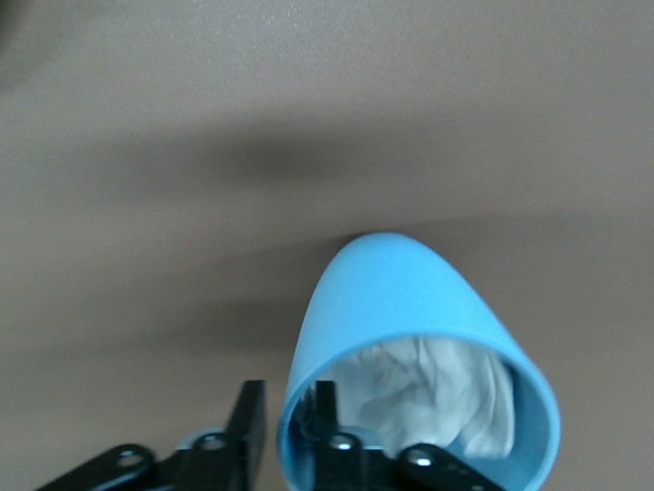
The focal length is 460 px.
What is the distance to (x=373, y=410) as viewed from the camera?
0.17 metres

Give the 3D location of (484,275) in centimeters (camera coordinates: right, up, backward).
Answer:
(7.8, -1.5, -23.2)

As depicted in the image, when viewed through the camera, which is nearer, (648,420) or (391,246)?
(391,246)

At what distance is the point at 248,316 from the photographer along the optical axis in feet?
0.75

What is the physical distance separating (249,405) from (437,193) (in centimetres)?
12.8

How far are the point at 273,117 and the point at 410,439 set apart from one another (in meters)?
0.14

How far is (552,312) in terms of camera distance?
0.796 feet

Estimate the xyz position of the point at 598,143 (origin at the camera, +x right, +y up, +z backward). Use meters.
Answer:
(0.125, 0.047, -0.213)

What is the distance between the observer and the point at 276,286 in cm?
22.5

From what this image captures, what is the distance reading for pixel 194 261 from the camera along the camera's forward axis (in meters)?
0.22

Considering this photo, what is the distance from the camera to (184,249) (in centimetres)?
21.5

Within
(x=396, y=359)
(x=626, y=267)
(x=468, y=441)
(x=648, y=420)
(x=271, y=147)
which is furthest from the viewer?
(x=648, y=420)

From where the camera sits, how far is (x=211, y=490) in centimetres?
9.4

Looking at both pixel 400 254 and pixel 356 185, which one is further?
pixel 356 185

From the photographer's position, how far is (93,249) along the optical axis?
0.695 ft

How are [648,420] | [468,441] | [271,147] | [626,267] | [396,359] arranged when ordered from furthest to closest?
[648,420] → [626,267] → [271,147] → [396,359] → [468,441]

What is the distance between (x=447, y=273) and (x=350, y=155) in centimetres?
6.7

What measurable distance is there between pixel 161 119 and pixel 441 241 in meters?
0.14

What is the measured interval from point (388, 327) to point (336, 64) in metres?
0.12

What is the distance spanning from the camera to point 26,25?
0.583ft

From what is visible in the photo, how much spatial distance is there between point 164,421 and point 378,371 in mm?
134

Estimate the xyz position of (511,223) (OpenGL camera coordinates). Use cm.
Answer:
(8.9, 1.1, -22.4)

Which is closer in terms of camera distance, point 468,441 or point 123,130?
point 468,441
